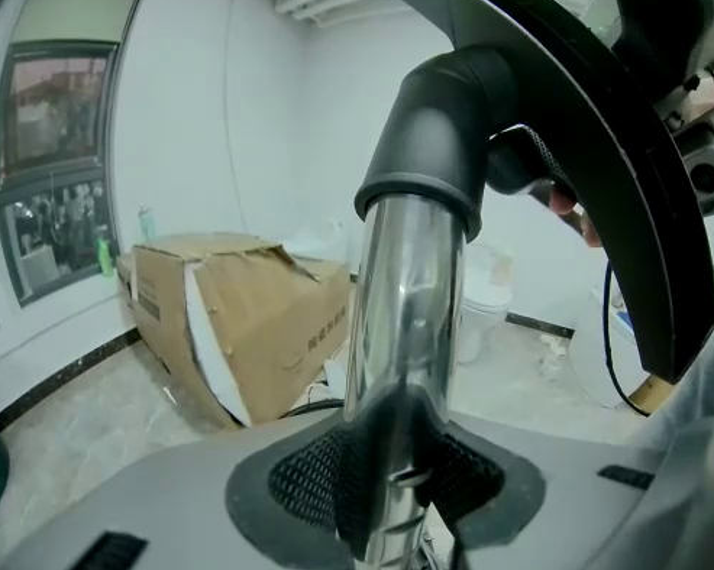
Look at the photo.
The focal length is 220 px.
Where along the depth axis is the spot at pixel 313,402, counting from the camera?
Answer:
It's roughly 827 millimetres from the lens.
I need to know: is the cardboard box at pixel 241,311 nearer the camera than the spot at pixel 189,274 is?
Answer:
no
Quick one: depth of the spot at pixel 342,317?
Answer:
Its depth is about 1129 millimetres.
What's the distance from my viewpoint to the spot at pixel 278,320?
Answer:
It's about 675 millimetres away.
I need the depth offset of the spot at pixel 226,194 relative to the spot at pixel 203,258, please.
Answer:
The spot at pixel 226,194 is farther by 992 millimetres.
So how far away from us is the spot at pixel 268,167 in this picture?
Answer:
The spot at pixel 268,167 sits about 1673 millimetres away.
